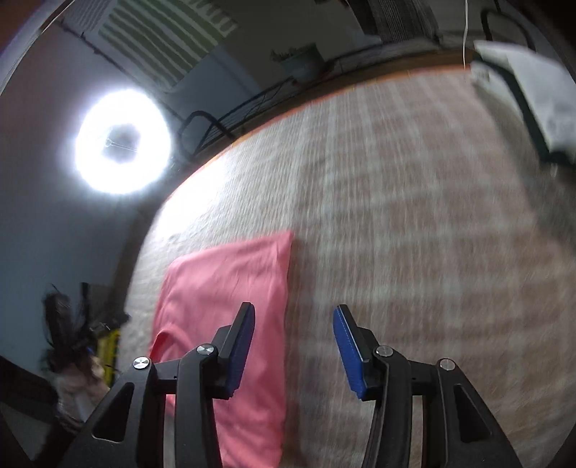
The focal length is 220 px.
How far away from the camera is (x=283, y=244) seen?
0.192 metres

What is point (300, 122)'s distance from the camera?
0.300 metres

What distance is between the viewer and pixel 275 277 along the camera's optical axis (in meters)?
0.174

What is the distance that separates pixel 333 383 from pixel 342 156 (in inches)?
8.43

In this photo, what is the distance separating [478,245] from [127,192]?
708mm

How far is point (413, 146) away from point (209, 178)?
36.0 cm

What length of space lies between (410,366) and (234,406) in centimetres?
14.2

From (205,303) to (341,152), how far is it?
21.6cm

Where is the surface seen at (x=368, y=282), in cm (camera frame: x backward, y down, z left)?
(-15.2, 2.2, -5.6)

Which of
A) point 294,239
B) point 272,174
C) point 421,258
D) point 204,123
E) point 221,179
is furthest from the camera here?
point 204,123

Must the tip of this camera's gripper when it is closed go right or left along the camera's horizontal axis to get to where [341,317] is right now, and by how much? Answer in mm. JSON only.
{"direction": "right", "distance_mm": 24}

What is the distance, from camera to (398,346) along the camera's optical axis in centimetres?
12.1

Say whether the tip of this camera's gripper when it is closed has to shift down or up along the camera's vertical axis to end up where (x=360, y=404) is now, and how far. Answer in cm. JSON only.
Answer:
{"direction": "down", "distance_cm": 6.3}

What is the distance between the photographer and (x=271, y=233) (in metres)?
0.233

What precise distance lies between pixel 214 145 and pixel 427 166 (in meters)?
0.931

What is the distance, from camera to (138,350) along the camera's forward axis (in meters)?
0.307

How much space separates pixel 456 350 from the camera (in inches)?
3.80

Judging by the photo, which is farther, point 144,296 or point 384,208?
point 144,296

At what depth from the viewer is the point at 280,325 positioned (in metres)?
0.158

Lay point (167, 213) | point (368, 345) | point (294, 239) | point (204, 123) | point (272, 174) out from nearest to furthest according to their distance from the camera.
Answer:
point (368, 345), point (294, 239), point (272, 174), point (167, 213), point (204, 123)

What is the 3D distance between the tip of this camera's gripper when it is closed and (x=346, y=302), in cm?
4.7

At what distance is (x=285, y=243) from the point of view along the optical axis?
0.193 metres

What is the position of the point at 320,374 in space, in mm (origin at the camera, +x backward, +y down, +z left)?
(-142, 87, -21)

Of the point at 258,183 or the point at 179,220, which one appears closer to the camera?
the point at 258,183

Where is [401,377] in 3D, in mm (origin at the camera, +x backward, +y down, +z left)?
(-60, 43, -38)

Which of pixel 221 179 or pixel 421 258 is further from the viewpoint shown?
pixel 221 179

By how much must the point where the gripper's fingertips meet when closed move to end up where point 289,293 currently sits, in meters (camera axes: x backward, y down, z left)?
(-0.058, -0.001, 0.002)
